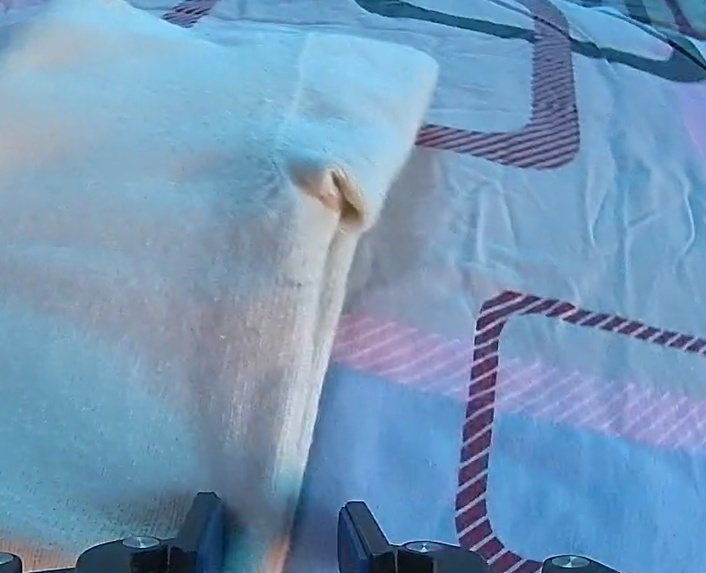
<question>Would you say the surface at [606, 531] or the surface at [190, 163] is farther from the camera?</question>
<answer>The surface at [190, 163].</answer>
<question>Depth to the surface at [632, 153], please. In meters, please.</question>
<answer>0.30 m.</answer>
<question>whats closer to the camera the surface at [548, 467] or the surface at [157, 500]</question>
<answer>The surface at [157, 500].</answer>
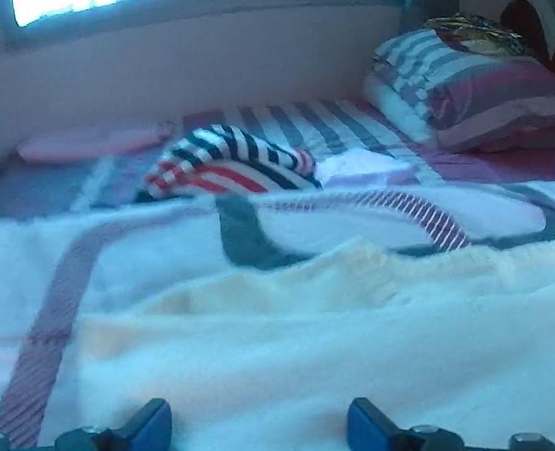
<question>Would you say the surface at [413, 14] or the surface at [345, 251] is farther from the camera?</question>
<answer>The surface at [413, 14].</answer>
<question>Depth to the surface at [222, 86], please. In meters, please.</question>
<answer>1.73 m.</answer>
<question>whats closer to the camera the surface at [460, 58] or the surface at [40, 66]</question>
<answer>The surface at [460, 58].</answer>
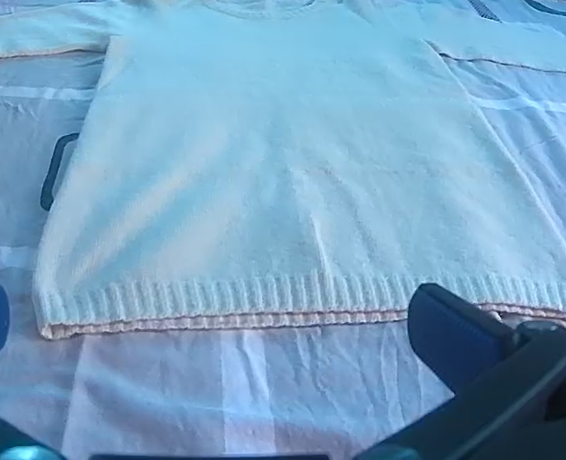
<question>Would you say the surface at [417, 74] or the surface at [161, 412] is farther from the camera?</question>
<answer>The surface at [417, 74].</answer>
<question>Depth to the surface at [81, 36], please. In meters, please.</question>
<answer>0.64 m.</answer>
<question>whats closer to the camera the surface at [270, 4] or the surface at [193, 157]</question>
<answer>The surface at [193, 157].</answer>
